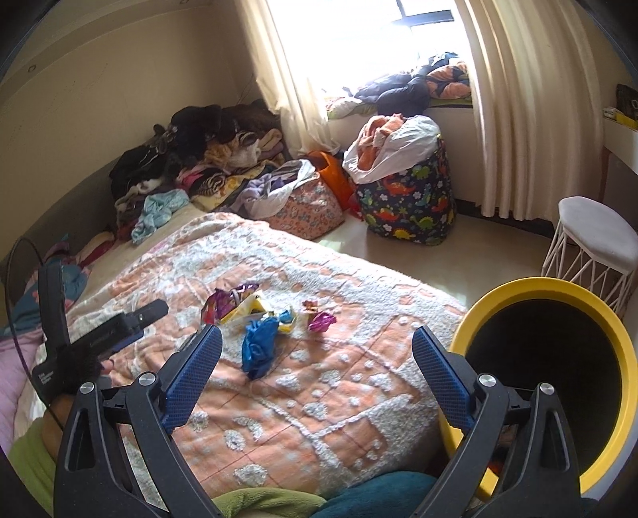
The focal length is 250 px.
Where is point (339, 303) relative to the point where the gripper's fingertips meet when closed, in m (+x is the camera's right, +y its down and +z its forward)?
(0.028, 0.019, 0.191)

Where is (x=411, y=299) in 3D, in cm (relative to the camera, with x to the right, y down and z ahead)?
(11.9, 4.8, 29.3)

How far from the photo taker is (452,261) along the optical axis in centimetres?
100.2

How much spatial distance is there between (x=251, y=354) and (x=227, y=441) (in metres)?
0.100

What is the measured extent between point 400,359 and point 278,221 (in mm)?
1225

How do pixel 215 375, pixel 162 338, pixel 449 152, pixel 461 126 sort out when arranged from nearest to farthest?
pixel 215 375
pixel 162 338
pixel 461 126
pixel 449 152

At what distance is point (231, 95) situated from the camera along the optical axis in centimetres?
202.2

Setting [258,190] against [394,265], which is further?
[258,190]

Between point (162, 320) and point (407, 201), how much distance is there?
1.003 m

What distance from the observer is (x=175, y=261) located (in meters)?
0.586

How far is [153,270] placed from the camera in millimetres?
586

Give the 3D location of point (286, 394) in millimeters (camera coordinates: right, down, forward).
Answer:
(-32, 136, 223)

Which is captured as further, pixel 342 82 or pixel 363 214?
pixel 342 82

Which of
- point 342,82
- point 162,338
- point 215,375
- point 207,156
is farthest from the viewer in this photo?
point 342,82

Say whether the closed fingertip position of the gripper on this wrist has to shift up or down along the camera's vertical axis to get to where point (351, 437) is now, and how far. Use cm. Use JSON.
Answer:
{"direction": "down", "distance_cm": 12.3}

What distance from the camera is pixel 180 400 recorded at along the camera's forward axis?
6.5 centimetres

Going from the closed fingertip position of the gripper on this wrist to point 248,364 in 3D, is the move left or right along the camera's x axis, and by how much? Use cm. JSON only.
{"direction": "left", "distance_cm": 7.1}

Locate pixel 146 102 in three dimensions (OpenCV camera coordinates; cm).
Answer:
(-160.9, -150.0, 150.4)

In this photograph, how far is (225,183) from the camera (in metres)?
1.547

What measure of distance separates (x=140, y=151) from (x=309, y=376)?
1991 mm

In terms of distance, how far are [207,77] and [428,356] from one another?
2.822m

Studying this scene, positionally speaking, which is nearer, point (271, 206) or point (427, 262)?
point (427, 262)

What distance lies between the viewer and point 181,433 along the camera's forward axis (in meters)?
0.191

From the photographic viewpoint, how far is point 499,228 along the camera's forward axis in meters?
1.045

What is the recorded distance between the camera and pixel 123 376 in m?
0.275

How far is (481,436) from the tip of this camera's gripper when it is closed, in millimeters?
99

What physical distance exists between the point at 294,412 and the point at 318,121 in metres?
1.685
